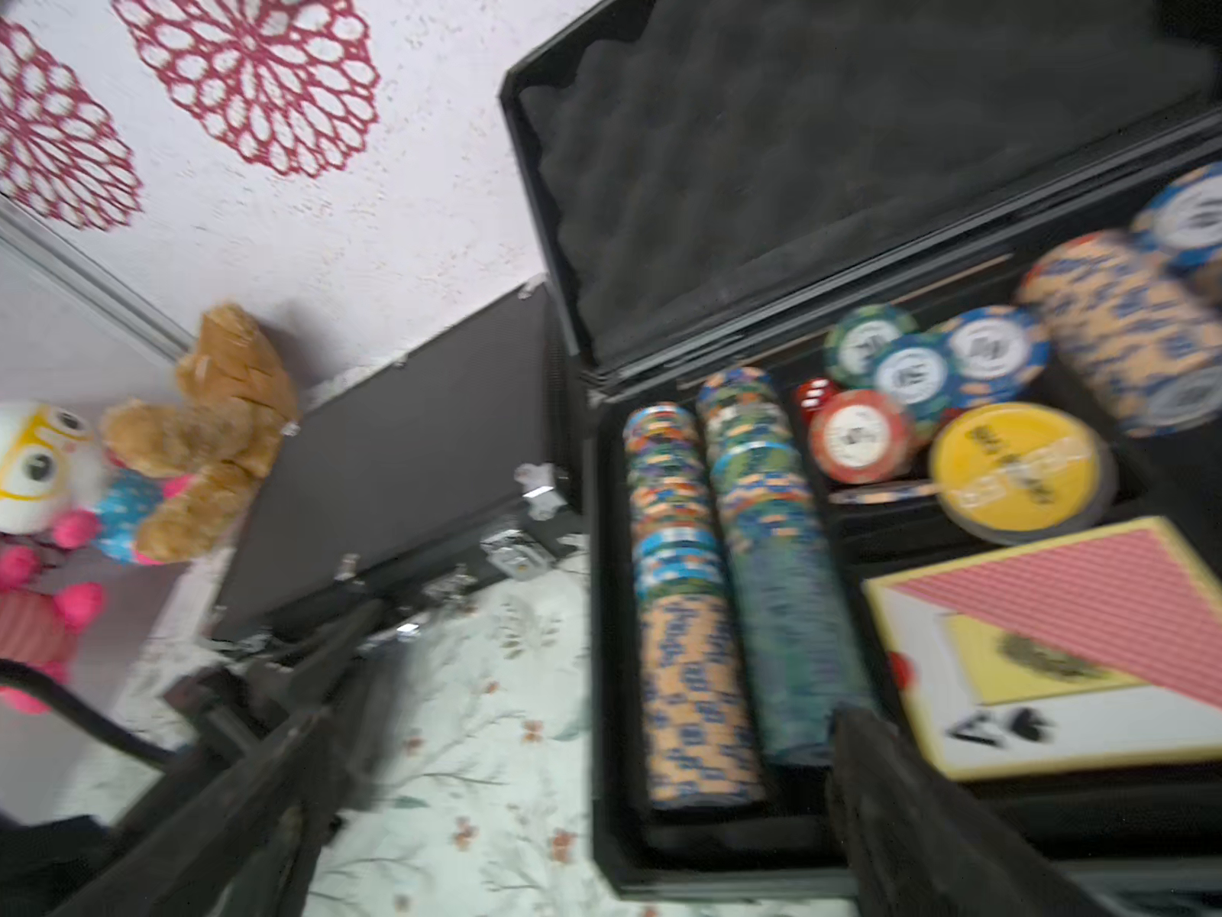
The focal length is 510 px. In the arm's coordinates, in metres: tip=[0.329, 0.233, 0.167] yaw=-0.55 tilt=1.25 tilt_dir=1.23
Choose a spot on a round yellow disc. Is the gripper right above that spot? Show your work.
Round yellow disc: pixel (1016, 469)
Spot straight below the gripper: (767, 828)
Error right in the picture: about 0.114 m
Error up in the picture: about 0.099 m
Picture right, in the arm's axes = (cos(yaw), sin(yaw)) = (cos(-0.55), sin(-0.55)) = (0.853, -0.523)
Picture up, in the arm's axes = (-sin(yaw), cos(yaw)) = (0.523, 0.853)
Move = error right * picture right + error up * picture up = 0.114 * (0.853, -0.523) + 0.099 * (0.523, 0.853) = (0.149, 0.025) m
Target = tip + move = (0.329, 0.233) + (0.149, 0.025) = (0.478, 0.258) m
Length of the move = sqrt(0.149^2 + 0.025^2) = 0.151 m
Lined up (within 0.02 m)? 0.151 >= 0.02, so no
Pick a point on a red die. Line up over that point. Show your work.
Red die: pixel (813, 392)
Spot straight below the gripper: (767, 828)
Error right in the picture: about 0.059 m
Error up in the picture: about 0.168 m
Picture right, in the arm's axes = (cos(yaw), sin(yaw)) = (cos(-0.55), sin(-0.55)) = (0.853, -0.523)
Picture up, in the arm's axes = (-sin(yaw), cos(yaw)) = (0.523, 0.853)
Move = error right * picture right + error up * picture up = 0.059 * (0.853, -0.523) + 0.168 * (0.523, 0.853) = (0.138, 0.112) m
Target = tip + move = (0.329, 0.233) + (0.138, 0.112) = (0.467, 0.345) m
Length of the move = sqrt(0.138^2 + 0.112^2) = 0.178 m
Lined up before the move (within 0.02 m)? 0.178 >= 0.02, so no
